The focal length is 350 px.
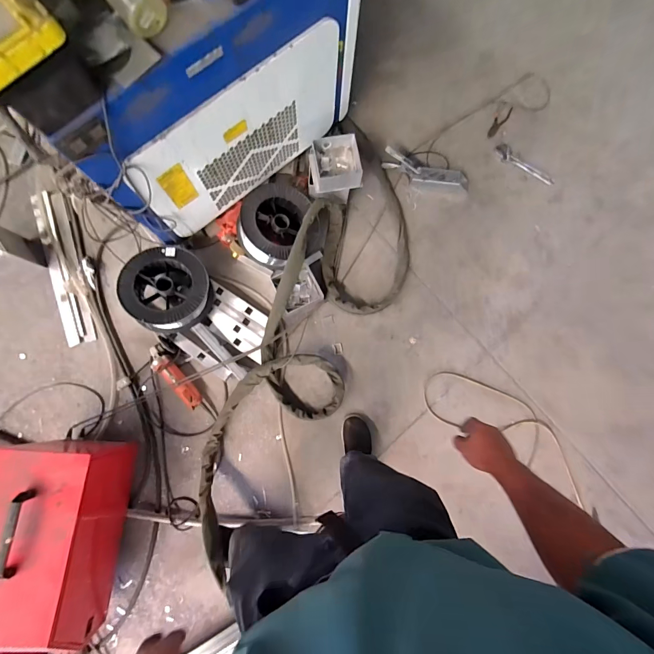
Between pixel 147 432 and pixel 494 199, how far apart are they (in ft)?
5.371

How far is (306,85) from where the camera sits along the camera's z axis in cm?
108.7

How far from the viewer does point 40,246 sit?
135.4 cm

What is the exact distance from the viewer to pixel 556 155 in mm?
1526

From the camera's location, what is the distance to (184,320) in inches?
50.84

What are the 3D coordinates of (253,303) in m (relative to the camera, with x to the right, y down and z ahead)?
(-0.283, -0.090, 1.344)

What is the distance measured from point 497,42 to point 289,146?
3.596 ft

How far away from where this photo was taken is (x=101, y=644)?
1181 mm

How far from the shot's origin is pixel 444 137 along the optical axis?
1.523 meters

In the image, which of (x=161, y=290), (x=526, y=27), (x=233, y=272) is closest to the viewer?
(x=161, y=290)

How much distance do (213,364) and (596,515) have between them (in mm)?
1472

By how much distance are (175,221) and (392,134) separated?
101.6cm

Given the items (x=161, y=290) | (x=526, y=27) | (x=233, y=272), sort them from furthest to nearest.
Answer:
(x=526, y=27) > (x=233, y=272) > (x=161, y=290)

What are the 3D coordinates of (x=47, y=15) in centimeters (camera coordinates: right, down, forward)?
(-45.6, -50.9, 56.7)

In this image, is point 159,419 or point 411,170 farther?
point 411,170

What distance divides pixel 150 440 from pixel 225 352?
16.21 inches

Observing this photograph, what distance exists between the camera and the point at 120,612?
120.4 centimetres

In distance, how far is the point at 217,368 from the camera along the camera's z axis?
128.3 centimetres

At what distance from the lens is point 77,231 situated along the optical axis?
1344 mm

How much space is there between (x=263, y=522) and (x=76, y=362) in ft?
2.981

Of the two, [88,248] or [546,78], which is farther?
[546,78]

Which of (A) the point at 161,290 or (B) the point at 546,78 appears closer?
(A) the point at 161,290

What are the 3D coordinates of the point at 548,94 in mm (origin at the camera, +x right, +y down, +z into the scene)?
(967, -1014, 1517)
